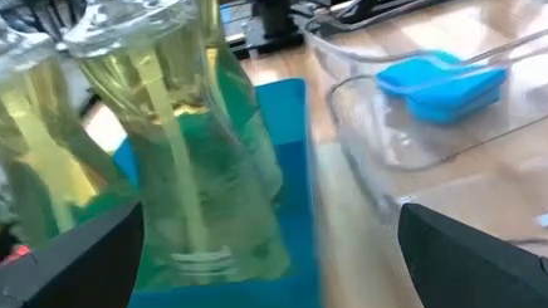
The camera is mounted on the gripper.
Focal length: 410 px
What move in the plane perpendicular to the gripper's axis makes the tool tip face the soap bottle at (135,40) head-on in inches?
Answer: left 2.2, up 1.6
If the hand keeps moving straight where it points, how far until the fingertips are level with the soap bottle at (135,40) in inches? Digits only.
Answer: 3.0
